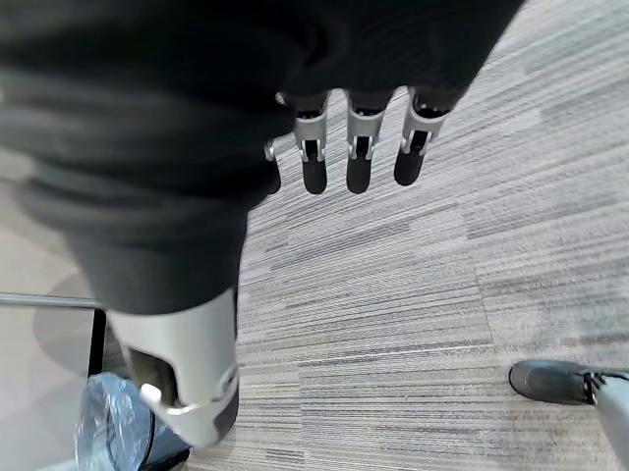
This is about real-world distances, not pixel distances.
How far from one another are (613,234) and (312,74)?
24.88 inches

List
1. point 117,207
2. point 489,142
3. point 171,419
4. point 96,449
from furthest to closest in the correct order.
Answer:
point 96,449
point 489,142
point 171,419
point 117,207

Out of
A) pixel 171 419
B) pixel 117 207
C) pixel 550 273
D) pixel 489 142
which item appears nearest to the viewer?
pixel 117 207

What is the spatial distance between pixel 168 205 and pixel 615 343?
2.119 feet

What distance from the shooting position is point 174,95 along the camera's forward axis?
0.04m

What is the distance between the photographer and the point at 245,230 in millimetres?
69

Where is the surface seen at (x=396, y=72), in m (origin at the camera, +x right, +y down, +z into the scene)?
(0.022, -0.040, 0.069)

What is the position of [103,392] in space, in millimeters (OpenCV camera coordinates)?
(-431, 314, 683)

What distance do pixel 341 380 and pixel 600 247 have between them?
1.680 feet

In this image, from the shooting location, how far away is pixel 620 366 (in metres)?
0.44

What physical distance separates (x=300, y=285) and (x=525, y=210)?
47.9 cm

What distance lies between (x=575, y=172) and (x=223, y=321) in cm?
66.3

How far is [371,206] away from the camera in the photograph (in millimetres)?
693

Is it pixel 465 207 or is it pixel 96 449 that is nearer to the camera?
pixel 465 207

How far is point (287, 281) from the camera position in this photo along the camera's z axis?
794 millimetres

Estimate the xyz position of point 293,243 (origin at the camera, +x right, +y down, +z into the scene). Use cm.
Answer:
(-1.7, -1.7, 80.1)

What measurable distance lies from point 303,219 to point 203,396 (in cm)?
72.6

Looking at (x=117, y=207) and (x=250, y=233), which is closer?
(x=117, y=207)

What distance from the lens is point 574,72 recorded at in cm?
53.4

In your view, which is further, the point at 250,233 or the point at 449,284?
the point at 250,233

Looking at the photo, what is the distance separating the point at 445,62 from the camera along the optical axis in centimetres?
6.8

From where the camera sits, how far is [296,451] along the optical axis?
708 millimetres

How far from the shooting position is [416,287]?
0.61m
